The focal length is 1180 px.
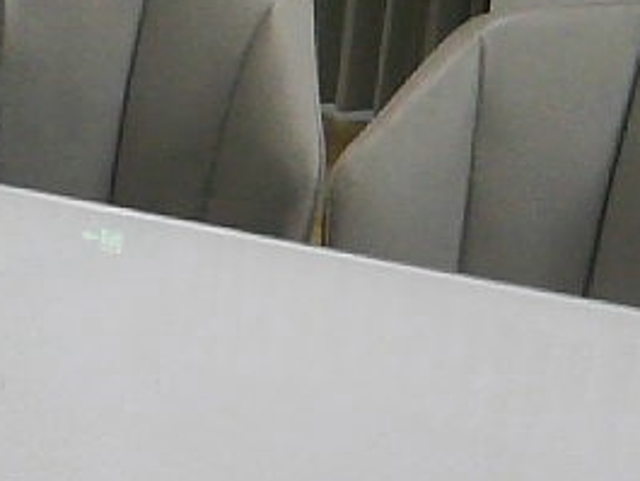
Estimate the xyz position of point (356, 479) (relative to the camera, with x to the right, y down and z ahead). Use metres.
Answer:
(0.018, 0.121, 0.595)

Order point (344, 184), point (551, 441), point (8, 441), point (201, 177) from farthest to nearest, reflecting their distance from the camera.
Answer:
point (201, 177), point (344, 184), point (551, 441), point (8, 441)

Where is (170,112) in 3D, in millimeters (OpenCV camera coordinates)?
(-149, -127, 1175)

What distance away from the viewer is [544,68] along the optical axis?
109.5 cm

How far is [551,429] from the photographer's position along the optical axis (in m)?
0.663

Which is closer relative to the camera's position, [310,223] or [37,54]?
[310,223]

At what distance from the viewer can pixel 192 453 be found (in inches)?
23.70

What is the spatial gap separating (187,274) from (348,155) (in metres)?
0.291

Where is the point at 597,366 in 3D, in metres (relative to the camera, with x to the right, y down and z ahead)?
(0.174, 0.079, 0.745)

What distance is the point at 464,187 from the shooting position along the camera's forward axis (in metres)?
1.101

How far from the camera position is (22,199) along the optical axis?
0.931 metres

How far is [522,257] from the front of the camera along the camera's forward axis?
1.102 meters

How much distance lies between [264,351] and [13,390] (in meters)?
0.155

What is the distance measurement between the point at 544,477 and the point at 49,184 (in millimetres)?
735

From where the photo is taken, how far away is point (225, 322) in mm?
752

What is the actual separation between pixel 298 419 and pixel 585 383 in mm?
190

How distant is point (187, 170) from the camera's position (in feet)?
3.827

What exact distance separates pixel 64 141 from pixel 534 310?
58.3cm

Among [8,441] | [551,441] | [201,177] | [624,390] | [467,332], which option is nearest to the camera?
[8,441]

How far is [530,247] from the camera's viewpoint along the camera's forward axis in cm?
110.1

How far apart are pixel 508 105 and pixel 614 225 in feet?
0.480

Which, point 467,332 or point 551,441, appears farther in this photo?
point 467,332
